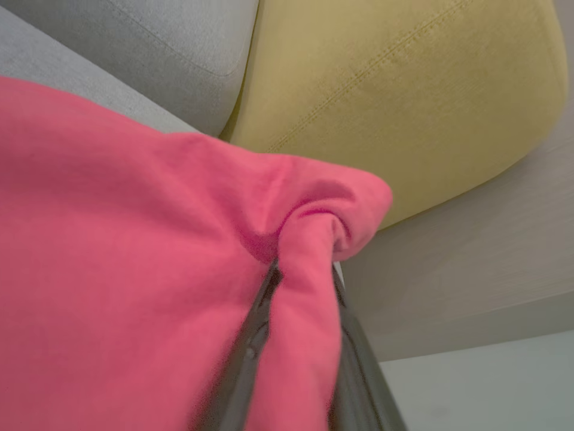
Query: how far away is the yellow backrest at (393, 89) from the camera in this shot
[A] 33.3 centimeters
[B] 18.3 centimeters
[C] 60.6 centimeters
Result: [A]
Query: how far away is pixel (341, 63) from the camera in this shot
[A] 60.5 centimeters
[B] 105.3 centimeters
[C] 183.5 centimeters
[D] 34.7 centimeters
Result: [D]
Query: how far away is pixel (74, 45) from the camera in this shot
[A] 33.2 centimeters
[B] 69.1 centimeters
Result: [A]
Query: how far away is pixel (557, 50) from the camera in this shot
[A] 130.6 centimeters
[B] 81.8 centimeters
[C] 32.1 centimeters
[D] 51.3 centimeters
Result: [C]
